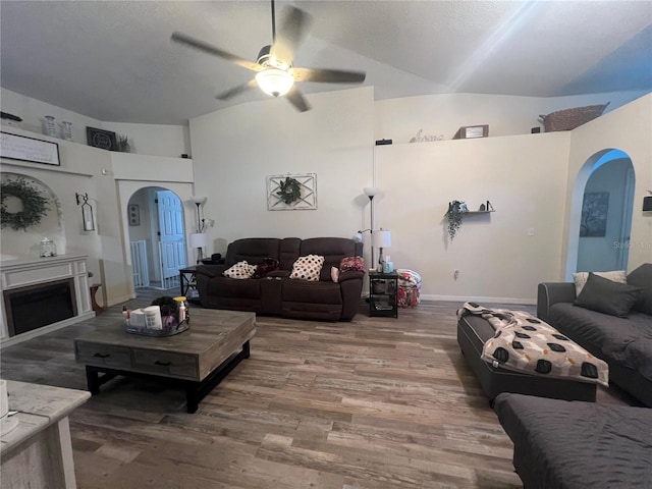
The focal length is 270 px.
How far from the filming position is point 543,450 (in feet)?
3.46

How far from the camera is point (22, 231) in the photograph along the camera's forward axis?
355 centimetres

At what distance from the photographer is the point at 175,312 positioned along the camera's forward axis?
2.21 m

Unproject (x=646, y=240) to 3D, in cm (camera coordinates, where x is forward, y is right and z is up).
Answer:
(273, 320, 4)

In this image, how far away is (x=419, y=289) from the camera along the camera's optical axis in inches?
161

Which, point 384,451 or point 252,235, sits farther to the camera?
point 252,235

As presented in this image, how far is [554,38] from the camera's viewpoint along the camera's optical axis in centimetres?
285

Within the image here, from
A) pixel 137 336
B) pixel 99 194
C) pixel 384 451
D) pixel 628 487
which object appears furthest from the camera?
pixel 99 194

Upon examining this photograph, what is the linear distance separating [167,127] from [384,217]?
14.6ft

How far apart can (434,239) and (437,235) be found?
0.08 m

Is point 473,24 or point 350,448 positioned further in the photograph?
point 473,24

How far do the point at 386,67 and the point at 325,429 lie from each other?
4.18 metres

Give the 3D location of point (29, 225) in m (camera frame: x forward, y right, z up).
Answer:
(3.53, -3.84, 0.24)

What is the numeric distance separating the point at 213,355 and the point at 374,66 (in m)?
3.92

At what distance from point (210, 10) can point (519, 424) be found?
13.2ft

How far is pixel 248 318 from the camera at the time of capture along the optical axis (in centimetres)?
257

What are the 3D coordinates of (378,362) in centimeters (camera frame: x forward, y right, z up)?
(254, 49, -109)

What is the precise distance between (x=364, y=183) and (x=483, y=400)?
10.9ft

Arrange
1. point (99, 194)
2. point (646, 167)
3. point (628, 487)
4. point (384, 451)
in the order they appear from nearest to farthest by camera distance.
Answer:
point (628, 487)
point (384, 451)
point (646, 167)
point (99, 194)

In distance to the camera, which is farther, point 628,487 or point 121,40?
point 121,40

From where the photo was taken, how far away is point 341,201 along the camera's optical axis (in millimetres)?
4570

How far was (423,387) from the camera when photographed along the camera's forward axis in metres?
2.15

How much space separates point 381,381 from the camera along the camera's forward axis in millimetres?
2242
